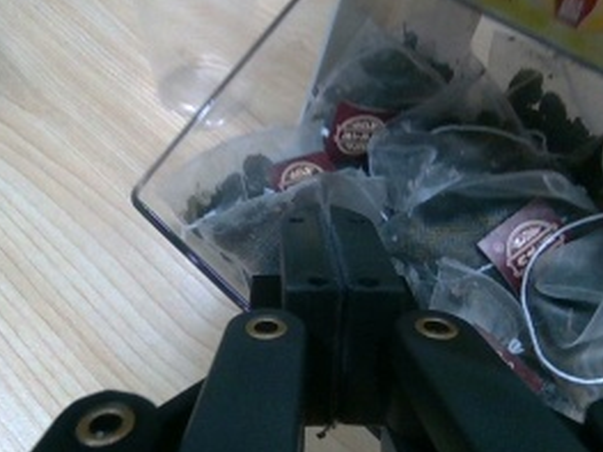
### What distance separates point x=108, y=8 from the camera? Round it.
31 cm from the camera.

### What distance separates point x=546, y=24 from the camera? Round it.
9 cm from the camera.

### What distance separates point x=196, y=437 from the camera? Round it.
5 cm from the camera.

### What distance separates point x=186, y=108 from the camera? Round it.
26 cm from the camera.

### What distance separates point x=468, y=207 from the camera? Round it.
14 cm from the camera.

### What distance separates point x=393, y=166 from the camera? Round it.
14 cm from the camera.

